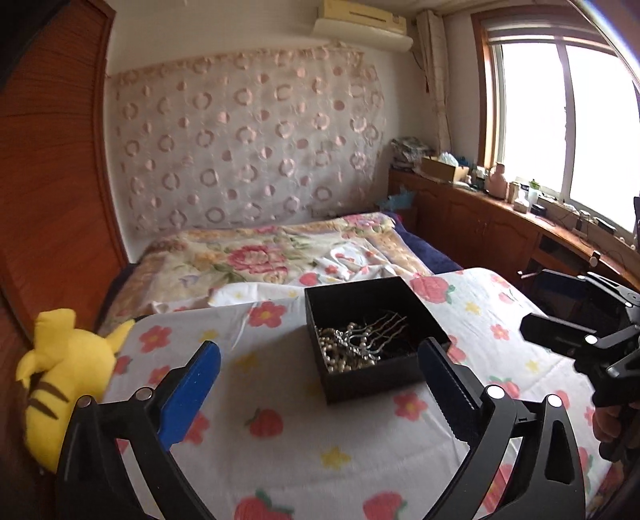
From the lens, the table located at x=279, y=440 is about 0.18 metres away.
Measured point to point, the floral blanket located at x=260, y=256 and the table located at x=279, y=440 are 0.95 metres apart.
Looking at the pronged hair comb located at x=383, y=324 and the floral blanket located at x=260, y=256, what sits nearer the lens is the pronged hair comb.
Relative to the camera, the black open box located at x=371, y=379 sits at a depth of 0.21 metres.
The point at x=359, y=109 has a depth from the camera of 1.75 metres.
The point at x=151, y=255 has a depth from the camera of 1.02 metres.
Measured from the camera, the point at x=388, y=187 is 2.19 metres away.
